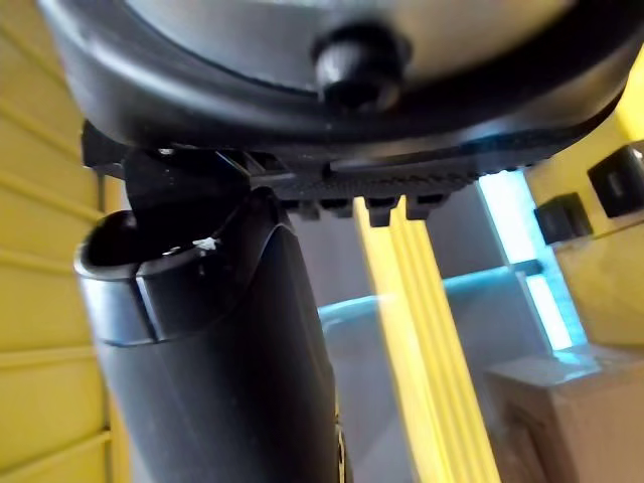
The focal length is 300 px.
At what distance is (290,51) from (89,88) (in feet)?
0.12

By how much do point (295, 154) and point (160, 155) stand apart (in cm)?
2.8

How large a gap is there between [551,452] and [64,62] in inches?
22.73

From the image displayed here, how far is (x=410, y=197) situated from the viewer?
0.10 meters

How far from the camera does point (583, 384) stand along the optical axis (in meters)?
0.38

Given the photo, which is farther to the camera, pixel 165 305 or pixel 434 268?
pixel 434 268

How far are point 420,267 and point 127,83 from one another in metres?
0.29

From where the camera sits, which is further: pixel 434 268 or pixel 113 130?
pixel 434 268

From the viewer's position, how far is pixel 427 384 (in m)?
0.30

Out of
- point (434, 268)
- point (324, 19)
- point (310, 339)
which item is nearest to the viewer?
point (324, 19)

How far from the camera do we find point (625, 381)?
371 millimetres

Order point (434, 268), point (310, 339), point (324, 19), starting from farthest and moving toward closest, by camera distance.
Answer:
point (434, 268) > point (310, 339) > point (324, 19)

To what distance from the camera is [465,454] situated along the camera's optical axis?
29.0 cm

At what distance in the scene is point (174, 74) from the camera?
0.162 ft

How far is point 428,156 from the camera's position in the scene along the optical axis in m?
0.06

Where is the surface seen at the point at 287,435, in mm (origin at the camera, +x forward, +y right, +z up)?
(64, -9, -39)

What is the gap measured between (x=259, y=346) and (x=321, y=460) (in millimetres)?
36

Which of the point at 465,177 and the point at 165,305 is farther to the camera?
the point at 465,177

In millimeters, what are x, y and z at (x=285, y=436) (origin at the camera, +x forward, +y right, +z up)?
(64, -9, -39)

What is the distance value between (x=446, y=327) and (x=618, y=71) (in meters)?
0.28

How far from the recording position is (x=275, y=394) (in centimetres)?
6.2

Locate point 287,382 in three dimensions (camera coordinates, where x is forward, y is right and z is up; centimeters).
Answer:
(6.4, -0.9, -2.9)

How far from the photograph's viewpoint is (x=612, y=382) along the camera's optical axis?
373 millimetres
